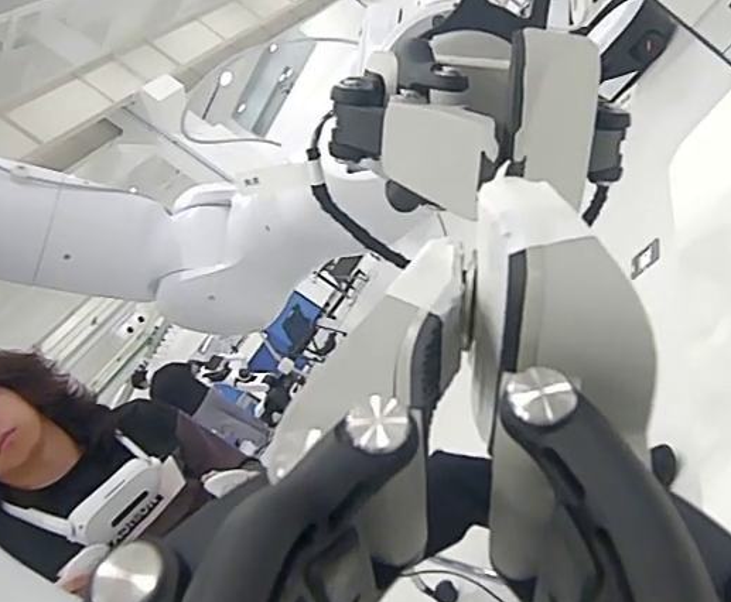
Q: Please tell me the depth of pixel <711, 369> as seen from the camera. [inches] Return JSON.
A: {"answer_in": 13.2}
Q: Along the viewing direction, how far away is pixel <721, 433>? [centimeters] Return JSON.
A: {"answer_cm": 30.5}
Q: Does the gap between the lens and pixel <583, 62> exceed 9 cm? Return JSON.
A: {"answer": true}
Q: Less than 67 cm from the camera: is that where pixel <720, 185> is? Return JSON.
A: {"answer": true}
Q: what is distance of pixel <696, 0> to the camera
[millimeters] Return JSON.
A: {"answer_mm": 2050}
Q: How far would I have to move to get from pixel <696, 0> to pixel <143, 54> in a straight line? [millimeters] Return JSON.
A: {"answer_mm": 4499}
